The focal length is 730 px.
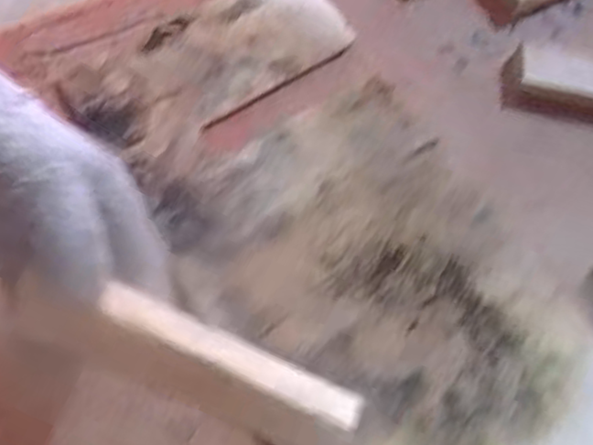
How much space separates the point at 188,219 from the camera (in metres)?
0.446

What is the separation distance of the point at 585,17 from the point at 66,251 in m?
0.434

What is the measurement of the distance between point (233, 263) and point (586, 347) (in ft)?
0.715

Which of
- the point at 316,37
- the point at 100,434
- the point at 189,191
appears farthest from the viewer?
the point at 316,37

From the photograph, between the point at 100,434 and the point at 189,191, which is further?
the point at 189,191

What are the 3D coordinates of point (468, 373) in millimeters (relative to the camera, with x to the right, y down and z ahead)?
(99, 87, 436)

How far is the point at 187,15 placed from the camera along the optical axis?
0.503 metres

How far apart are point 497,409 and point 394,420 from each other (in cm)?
6.1

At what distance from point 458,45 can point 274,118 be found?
0.152m

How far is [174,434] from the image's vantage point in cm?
41.2

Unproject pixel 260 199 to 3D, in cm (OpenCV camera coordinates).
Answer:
(-2.3, -1.5, 45.6)

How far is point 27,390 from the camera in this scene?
0.416 m

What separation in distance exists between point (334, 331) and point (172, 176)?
0.137 meters

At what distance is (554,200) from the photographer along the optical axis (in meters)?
0.488

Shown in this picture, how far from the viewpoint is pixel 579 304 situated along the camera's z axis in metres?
0.464

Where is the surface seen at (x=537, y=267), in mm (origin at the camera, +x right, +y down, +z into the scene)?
(150, 28, 467)

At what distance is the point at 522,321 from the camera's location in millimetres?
452

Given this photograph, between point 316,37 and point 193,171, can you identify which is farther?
point 316,37

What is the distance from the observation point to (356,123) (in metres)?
0.484

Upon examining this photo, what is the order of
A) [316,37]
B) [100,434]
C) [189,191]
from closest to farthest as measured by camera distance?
[100,434] → [189,191] → [316,37]

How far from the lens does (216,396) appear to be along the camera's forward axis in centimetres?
32.7

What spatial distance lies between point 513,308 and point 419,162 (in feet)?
0.354

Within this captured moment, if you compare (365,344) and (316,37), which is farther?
(316,37)
